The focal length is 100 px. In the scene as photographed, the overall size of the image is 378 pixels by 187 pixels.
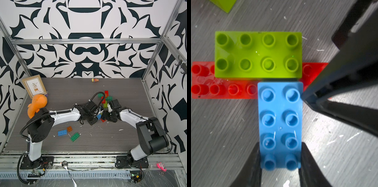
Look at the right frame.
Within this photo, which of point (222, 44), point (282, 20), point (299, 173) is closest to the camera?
point (222, 44)

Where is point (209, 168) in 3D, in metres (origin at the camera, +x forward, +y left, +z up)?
(0.108, 0.079, -0.075)

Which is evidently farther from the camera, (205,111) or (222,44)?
(205,111)

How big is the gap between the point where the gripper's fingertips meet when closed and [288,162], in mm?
19

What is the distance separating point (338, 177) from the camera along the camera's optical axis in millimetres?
120

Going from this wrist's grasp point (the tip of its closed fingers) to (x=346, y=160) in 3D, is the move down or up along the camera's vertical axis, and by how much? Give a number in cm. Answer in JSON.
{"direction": "down", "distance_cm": 2.1}

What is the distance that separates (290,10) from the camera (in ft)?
0.371

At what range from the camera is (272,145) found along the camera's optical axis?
0.250ft

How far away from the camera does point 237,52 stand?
71 millimetres

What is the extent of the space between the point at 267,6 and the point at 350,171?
192 mm

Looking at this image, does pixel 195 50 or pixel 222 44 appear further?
pixel 195 50

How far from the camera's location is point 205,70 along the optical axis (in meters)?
0.085

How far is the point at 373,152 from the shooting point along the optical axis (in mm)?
123

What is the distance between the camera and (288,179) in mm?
115

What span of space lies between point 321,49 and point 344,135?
91 mm

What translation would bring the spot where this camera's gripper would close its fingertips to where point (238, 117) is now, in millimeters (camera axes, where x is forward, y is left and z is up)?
(13, 44, 24)

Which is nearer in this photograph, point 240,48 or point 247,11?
point 240,48

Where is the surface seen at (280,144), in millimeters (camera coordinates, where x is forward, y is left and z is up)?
(78, 3, -35)

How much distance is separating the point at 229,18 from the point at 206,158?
0.143 m

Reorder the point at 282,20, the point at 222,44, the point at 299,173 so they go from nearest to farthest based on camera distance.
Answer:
1. the point at 222,44
2. the point at 299,173
3. the point at 282,20

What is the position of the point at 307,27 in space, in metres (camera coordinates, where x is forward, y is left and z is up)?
(0.115, -0.025, 0.068)

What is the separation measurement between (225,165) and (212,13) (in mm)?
153

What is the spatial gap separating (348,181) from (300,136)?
0.093 metres

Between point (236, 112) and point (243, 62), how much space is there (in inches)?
2.35

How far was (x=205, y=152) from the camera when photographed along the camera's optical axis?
0.108 m

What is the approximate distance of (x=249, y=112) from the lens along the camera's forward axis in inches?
4.37

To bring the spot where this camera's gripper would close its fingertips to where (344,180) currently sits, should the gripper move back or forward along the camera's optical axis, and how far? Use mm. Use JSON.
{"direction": "forward", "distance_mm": 24}
